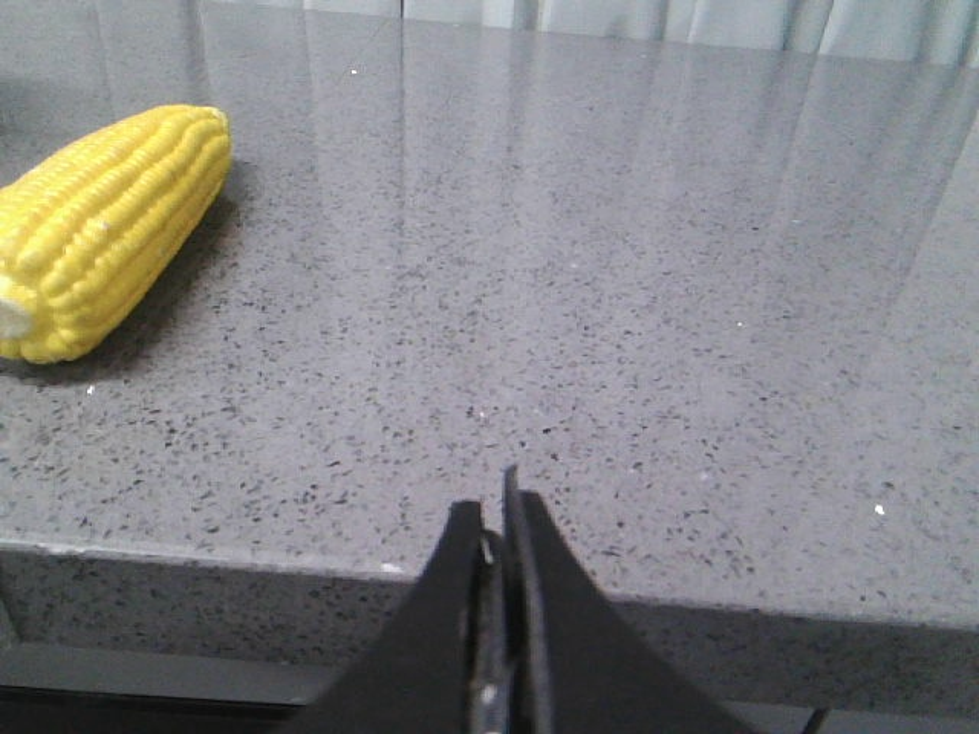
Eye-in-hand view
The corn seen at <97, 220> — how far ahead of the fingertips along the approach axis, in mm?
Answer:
Approximately 128 mm
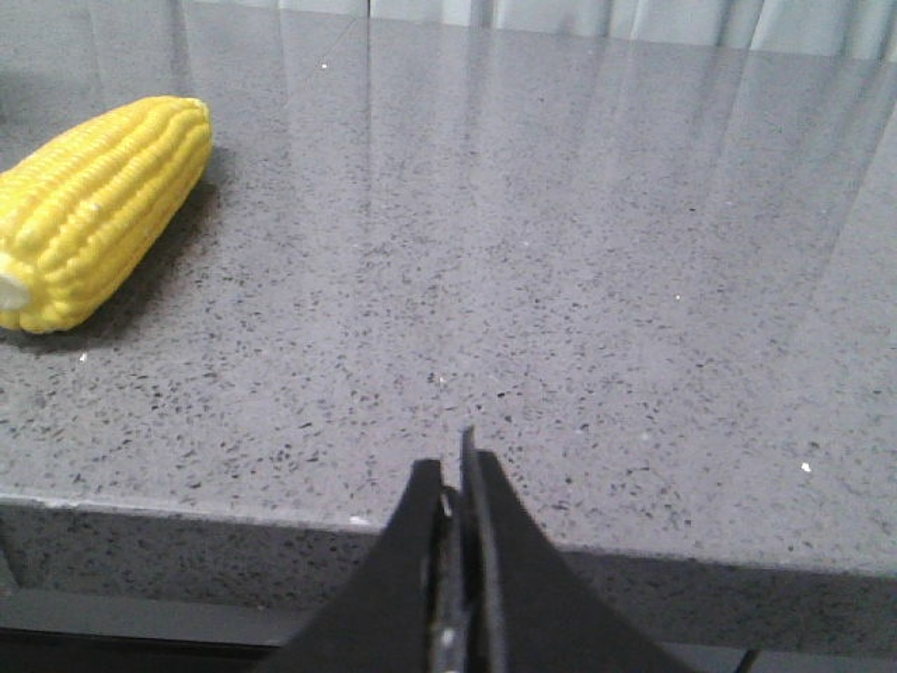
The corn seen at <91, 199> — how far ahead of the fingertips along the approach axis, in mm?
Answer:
Approximately 131 mm
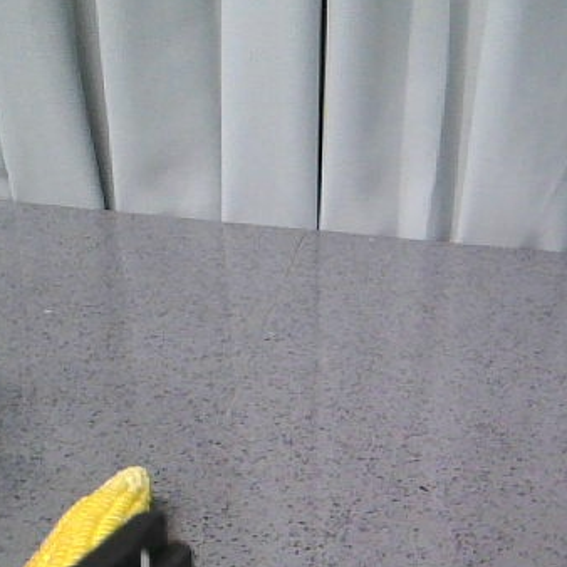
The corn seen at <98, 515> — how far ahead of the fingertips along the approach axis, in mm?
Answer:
Approximately 218 mm
